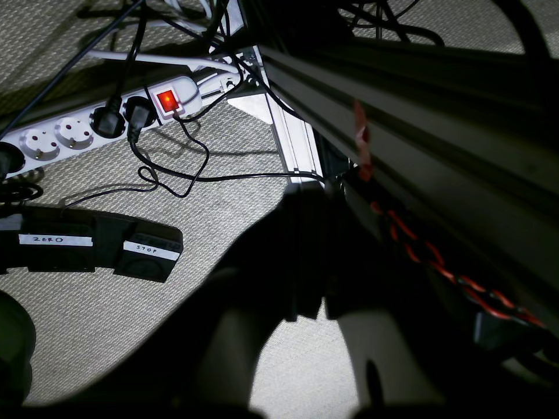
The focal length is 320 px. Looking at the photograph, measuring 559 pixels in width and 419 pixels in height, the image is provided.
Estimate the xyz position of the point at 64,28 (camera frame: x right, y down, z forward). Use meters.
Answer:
(-0.266, -0.226, 0.418)

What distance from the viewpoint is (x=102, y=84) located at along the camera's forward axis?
0.43 meters

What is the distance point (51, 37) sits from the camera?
16.57 inches

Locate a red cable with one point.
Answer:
(446, 273)

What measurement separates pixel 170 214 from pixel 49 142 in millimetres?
206

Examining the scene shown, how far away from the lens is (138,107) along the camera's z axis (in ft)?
1.29

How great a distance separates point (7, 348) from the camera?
1.974 feet

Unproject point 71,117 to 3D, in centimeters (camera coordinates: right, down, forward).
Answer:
(-25.0, -11.1, 40.8)

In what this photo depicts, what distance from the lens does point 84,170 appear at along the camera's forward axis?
512 millimetres

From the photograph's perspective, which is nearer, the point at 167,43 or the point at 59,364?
the point at 167,43

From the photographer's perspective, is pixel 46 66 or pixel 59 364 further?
pixel 59 364

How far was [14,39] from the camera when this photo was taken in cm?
41.6

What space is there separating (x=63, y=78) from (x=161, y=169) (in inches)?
6.60

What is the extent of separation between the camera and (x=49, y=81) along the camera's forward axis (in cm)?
44.2

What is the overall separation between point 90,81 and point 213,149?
0.18 metres

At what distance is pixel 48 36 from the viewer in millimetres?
420

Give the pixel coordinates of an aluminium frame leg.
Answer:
(290, 133)

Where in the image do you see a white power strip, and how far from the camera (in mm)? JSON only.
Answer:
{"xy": [75, 131], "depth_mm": 418}

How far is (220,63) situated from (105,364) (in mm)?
706
